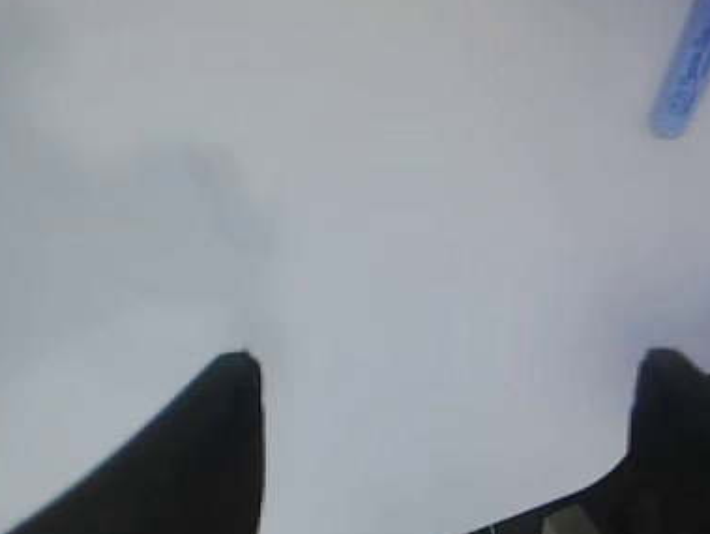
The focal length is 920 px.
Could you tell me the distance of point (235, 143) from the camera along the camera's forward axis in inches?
15.15

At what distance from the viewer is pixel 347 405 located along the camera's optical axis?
38.2cm

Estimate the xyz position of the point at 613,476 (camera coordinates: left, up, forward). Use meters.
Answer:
(-0.110, -0.089, 0.396)

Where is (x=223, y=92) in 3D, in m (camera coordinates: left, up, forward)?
(0.055, 0.073, 0.385)

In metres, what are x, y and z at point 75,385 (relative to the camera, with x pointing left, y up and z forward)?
(0.111, -0.046, 0.389)

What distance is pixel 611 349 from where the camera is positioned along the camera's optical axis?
0.375 metres

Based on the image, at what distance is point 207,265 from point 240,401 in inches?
11.10

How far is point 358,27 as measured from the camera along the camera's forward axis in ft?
1.252

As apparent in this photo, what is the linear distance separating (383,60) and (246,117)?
6.2cm

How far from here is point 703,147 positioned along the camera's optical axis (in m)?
0.372

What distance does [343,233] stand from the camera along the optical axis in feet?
1.253

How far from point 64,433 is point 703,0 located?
1.033ft

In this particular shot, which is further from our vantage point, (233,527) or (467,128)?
(467,128)

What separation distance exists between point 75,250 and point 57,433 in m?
0.073

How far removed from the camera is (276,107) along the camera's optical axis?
0.384 meters

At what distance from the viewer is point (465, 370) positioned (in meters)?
0.379

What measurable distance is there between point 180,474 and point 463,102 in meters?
0.307

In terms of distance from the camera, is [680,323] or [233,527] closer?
[233,527]

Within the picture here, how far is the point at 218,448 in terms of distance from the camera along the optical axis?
10.1 cm

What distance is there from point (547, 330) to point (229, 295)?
0.131 metres
